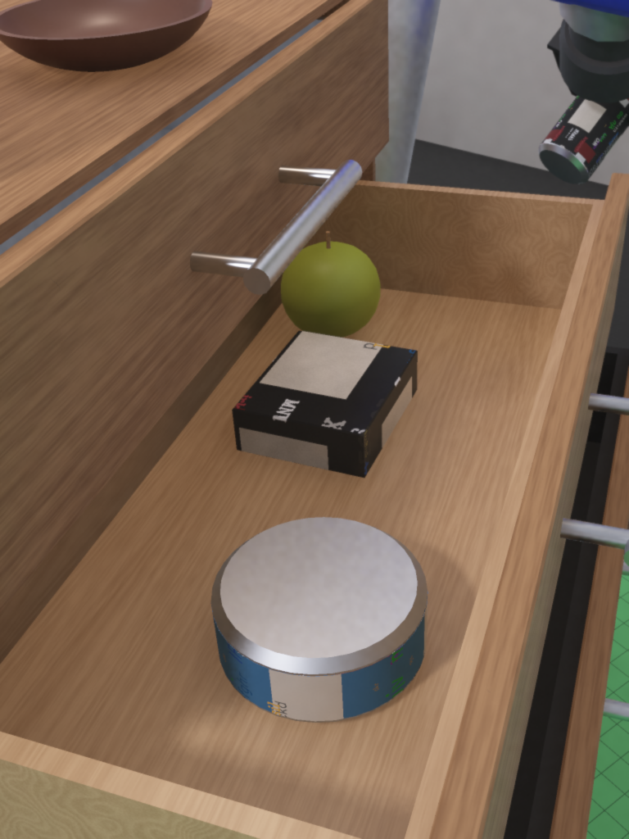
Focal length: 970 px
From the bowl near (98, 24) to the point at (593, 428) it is 40.5 cm.
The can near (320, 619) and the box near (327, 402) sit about 15.6 cm from each other.
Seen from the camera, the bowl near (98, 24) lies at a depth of 44.6 cm.
